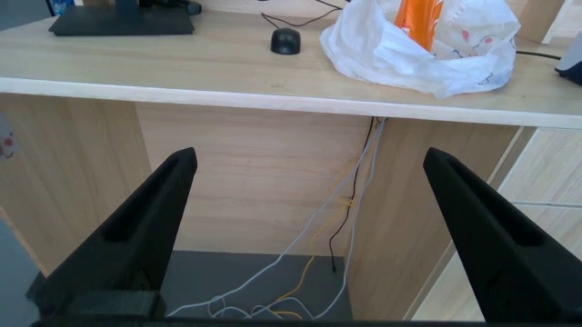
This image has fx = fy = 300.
the bag at <376, 55> camera range: 343 mm
width of the mouse at <285, 39>: 49 mm
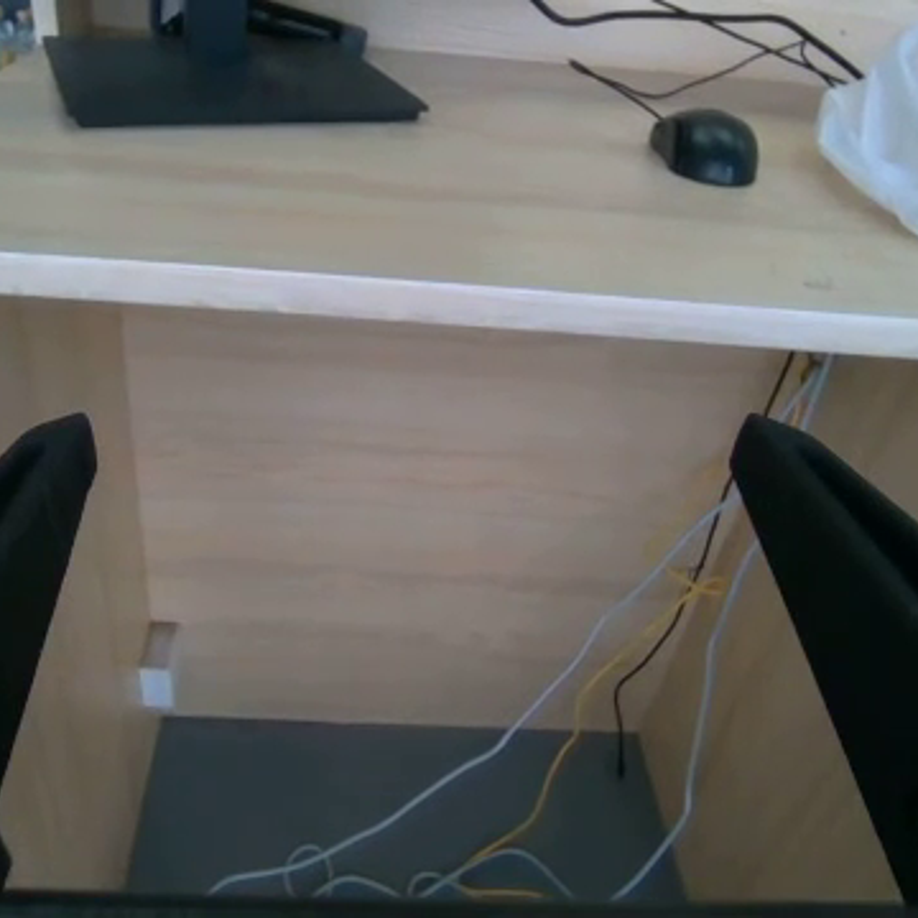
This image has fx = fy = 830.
the mouse camera range: 486 mm
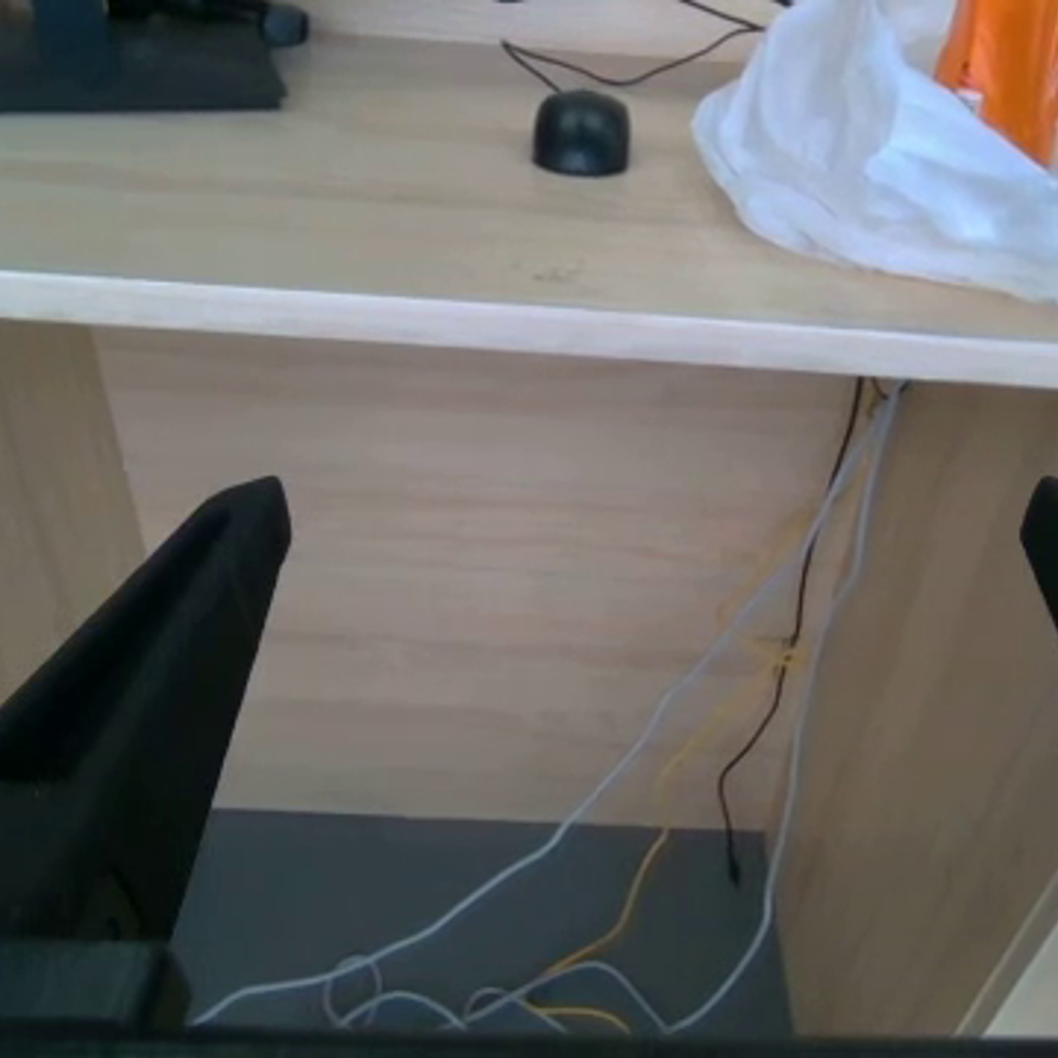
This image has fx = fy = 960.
the mouse camera range: 488 mm
